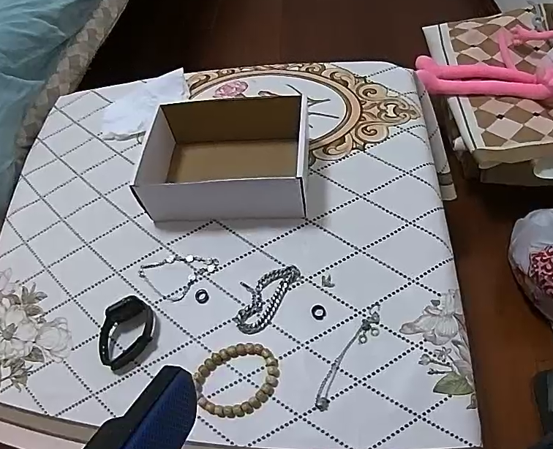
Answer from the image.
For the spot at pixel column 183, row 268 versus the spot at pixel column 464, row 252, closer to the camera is the spot at pixel column 183, row 268.
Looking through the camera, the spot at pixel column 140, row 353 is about 43 centimeters away.
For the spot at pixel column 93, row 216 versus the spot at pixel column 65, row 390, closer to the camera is the spot at pixel column 65, row 390.
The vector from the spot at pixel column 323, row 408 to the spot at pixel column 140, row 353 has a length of 19 centimeters.
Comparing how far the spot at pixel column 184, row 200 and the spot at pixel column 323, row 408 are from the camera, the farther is the spot at pixel column 184, row 200.
